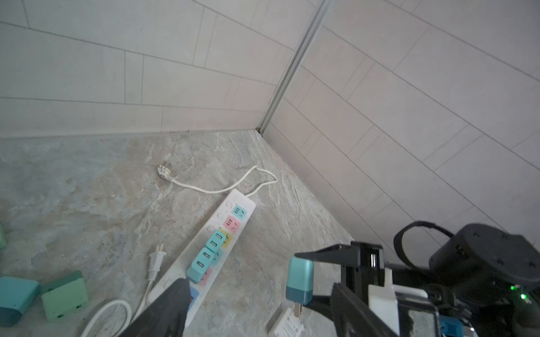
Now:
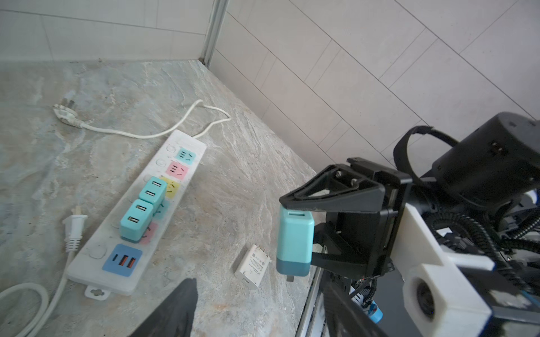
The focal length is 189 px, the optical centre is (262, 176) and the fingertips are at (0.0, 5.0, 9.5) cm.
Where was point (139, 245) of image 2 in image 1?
[197, 286]
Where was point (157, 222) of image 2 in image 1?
[212, 268]
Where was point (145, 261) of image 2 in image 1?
[199, 302]
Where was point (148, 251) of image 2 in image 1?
[203, 293]
